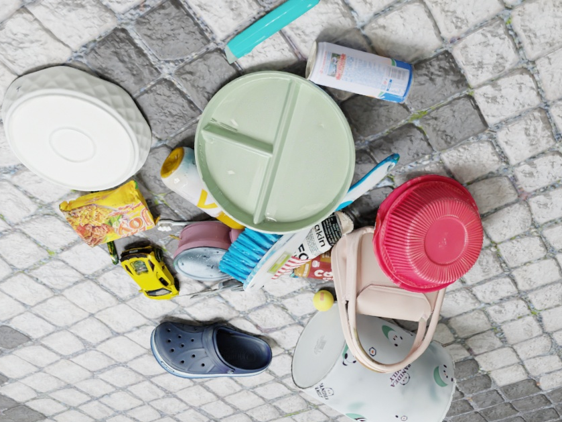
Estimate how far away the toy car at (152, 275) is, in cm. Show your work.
Edges: (136, 247), (161, 299)
Physical size across the line of sight ≈ 10.5 cm
Size in pixels = √((161 - 136)² + (299 - 247)²) = 58 px
Focal length ≈ 610 px
Depth = focal length · physical size / size in pixels = 610 · 10.5 / 58 = 110.4 cm
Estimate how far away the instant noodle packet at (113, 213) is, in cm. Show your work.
Edges: (71, 227), (146, 202)
Physical size across the line of sight ≈ 12.6 cm
Size in pixels = √((146 - 71)² + (227 - 202)²) = 79 px
Depth = focal length · physical size / size in pixels = 610 · 12.6 / 79 = 97.3 cm
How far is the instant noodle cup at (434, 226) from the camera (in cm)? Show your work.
Edges: (428, 174), (428, 293)
Physical size across the line of sight ≈ 18.5 cm
Size in pixels = 293 - 174 = 119 px
Depth = focal length · physical size / size in pixels = 610 · 18.5 / 119 = 94.8 cm
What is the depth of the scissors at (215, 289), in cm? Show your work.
Edges: (178, 296), (243, 285)
Physical size across the line of sight ≈ 12.3 cm
Size in pixels = √((243 - 178)² + (296 - 285)²) = 66 px
Depth = focal length · physical size / size in pixels = 610 · 12.3 / 66 = 113.7 cm
